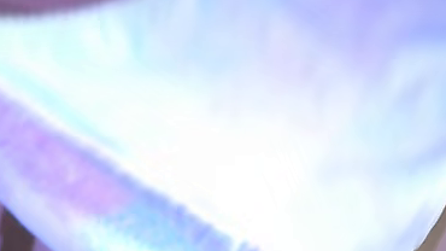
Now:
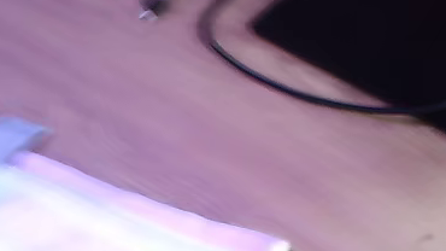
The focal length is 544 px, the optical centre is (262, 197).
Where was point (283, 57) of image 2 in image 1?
out of view
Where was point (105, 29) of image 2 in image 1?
out of view
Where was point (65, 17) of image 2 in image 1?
out of view
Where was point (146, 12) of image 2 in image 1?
out of view
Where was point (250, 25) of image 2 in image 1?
out of view
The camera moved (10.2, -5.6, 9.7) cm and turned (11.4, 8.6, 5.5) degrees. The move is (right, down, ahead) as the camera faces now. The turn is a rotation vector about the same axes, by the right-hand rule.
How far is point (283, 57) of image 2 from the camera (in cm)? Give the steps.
In image 1: out of view, so can't triangulate
Depth ≈ 35.4 cm
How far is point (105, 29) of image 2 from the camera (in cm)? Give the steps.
In image 1: out of view, so can't triangulate
Depth ≈ 37.3 cm
